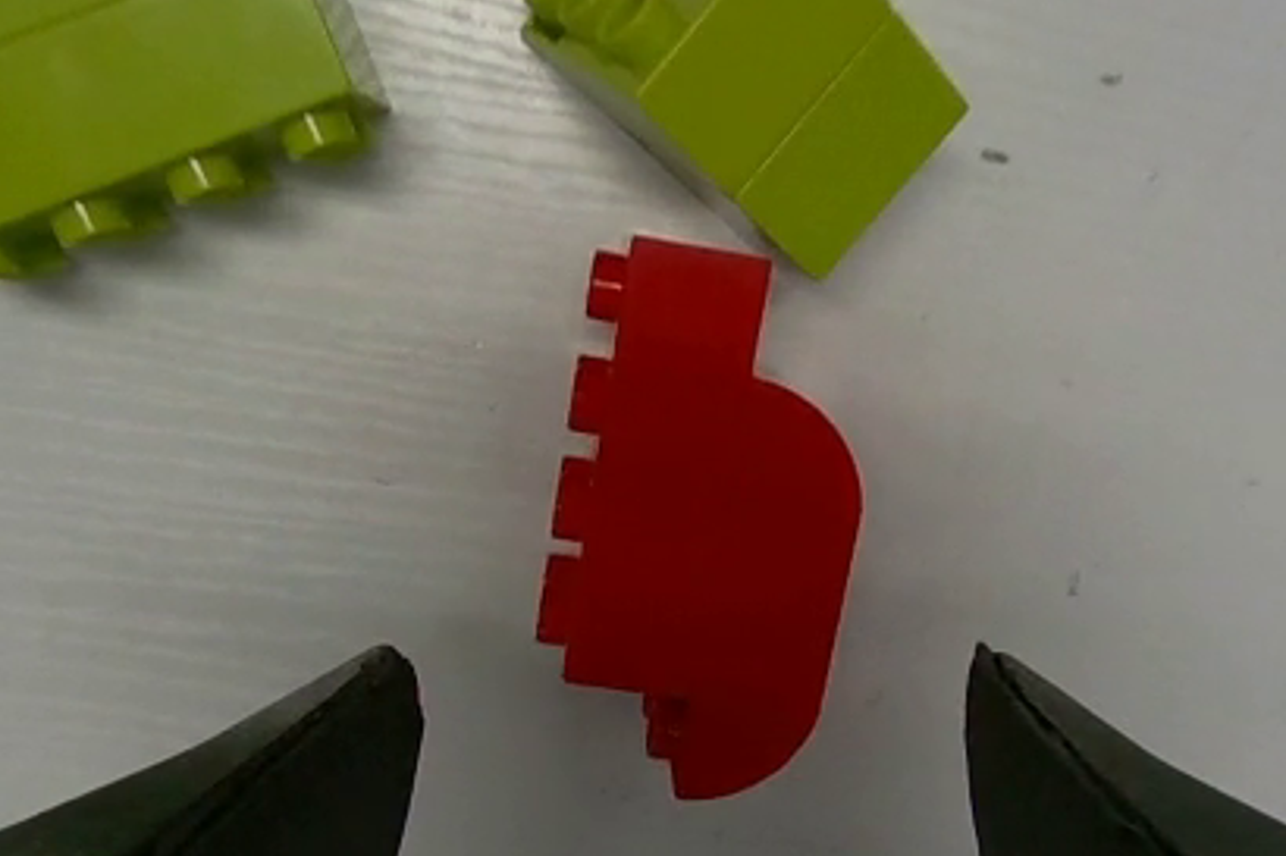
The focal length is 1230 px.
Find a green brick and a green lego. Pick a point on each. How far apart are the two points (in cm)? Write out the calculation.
Green brick: pixel (889, 108), depth ≈ 16.0 cm
Green lego: pixel (130, 23), depth ≈ 14.9 cm
Difference across the image ≈ 9.4 cm
Depth difference = 16.0 - 14.9 = 1.1 cm
Distance = √(difference across the image² + depth difference²) = √(9.4² + 1.1²) = 9.5 cm
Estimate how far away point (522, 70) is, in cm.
18.5
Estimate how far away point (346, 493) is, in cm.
19.7
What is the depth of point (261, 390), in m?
0.192
